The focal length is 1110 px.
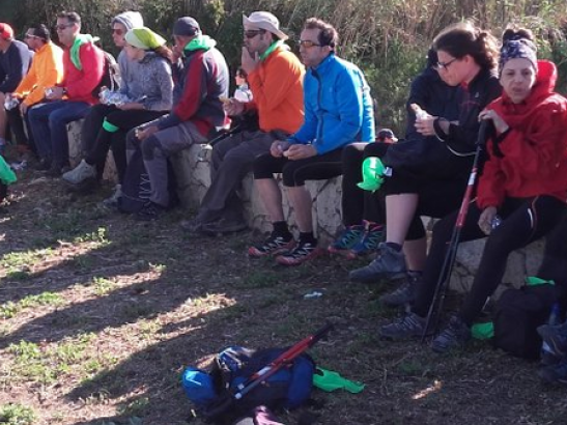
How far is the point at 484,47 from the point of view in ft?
19.4

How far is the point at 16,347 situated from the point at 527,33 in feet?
10.5

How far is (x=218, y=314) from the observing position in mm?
6319

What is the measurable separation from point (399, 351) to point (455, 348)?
0.28 meters

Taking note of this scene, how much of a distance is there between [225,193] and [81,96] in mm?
3200

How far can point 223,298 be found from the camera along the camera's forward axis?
665 cm

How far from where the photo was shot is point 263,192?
24.8 ft

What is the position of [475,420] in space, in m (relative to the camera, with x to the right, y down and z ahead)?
(0.80, 0.86, 4.65)

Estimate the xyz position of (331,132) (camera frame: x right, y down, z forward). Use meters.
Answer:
(0.31, -0.52, 7.15)

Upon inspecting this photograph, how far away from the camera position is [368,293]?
636cm

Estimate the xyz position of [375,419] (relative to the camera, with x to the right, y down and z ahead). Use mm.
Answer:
(390, 877, 4731)

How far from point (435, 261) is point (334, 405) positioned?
3.45ft

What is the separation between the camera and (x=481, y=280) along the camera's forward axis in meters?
5.39

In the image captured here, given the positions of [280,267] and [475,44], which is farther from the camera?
[280,267]

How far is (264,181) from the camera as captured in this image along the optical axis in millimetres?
7528

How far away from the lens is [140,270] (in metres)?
7.43

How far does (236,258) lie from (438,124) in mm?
2150

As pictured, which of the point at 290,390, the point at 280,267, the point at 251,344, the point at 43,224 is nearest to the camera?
the point at 290,390

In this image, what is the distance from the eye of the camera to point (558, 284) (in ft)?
17.0

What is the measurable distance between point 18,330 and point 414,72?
17.6ft

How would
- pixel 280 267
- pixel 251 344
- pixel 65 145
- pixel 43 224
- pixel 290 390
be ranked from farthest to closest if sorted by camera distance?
pixel 65 145 > pixel 43 224 > pixel 280 267 > pixel 251 344 > pixel 290 390

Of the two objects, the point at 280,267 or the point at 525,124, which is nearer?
the point at 525,124

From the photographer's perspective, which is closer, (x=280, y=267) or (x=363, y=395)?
(x=363, y=395)
